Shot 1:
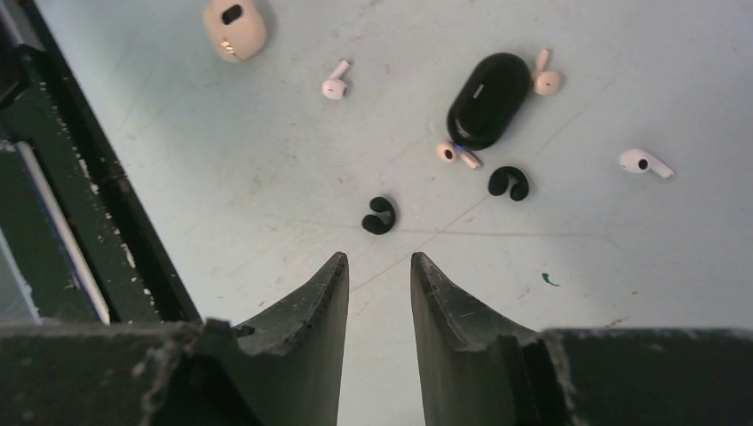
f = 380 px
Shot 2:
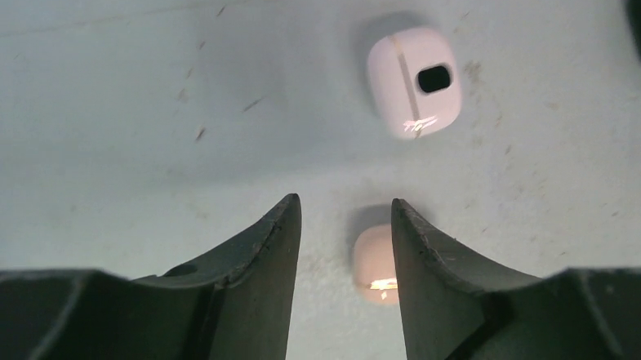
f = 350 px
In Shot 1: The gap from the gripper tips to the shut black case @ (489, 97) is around 14.9 cm.
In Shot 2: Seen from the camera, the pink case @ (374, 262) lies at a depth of 18.4 cm.
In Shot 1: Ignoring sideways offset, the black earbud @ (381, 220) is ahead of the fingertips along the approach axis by 9.0 cm.
